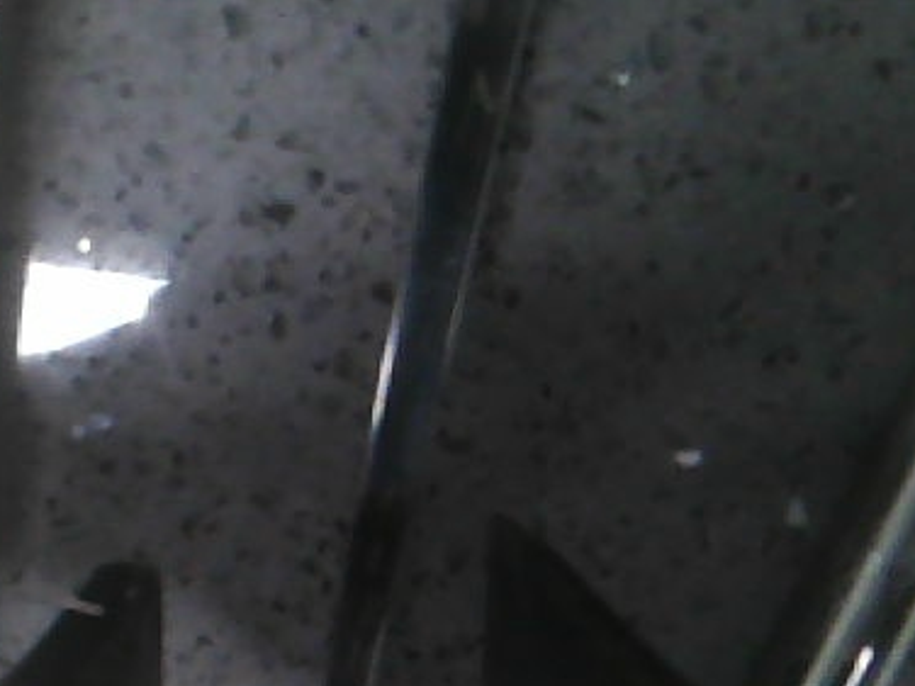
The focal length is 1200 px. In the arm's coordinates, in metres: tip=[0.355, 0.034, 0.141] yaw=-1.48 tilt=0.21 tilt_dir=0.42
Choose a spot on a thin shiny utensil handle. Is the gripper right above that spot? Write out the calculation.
Thin shiny utensil handle: pixel (835, 653)
Going straight down, the gripper lands at: (348, 556)
Offset right in the picture ~ 0.056 m
Offset up in the picture ~ -0.011 m
Picture right, in the arm's axes = (cos(yaw), sin(yaw)) = (cos(-1.48), sin(-1.48)) = (0.091, -0.996)
Picture up, in the arm's axes = (-sin(yaw), cos(yaw)) = (0.996, 0.091)
Move = offset right * picture right + offset up * picture up = 0.056 * (0.091, -0.996) + (-0.011) * (0.996, 0.091) = (-0.006, -0.057) m
New position = tip + move = (0.355, 0.034) + (-0.006, -0.057) = (0.349, -0.023) m
Length of the move = sqrt((-0.006)**2 + (-0.057)**2) = 0.057 m
Lined up (within 0.02 m)? 0.057 >= 0.02, so no
